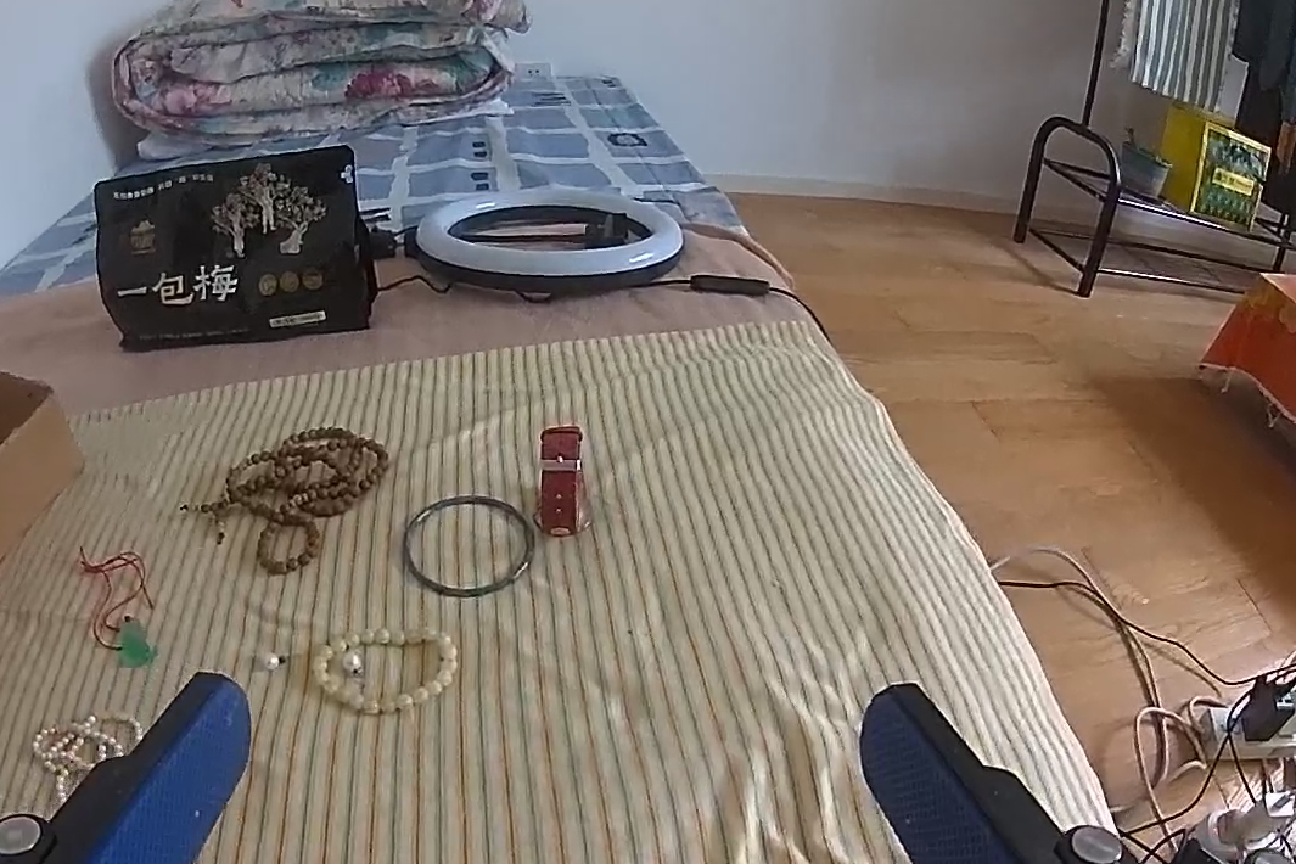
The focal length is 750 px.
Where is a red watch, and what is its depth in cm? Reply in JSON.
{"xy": [560, 448], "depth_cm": 37.8}
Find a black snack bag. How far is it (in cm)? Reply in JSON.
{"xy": [256, 245], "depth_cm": 54.9}
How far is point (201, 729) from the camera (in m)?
0.09
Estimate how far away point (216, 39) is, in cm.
104.5
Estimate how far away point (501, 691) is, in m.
0.33
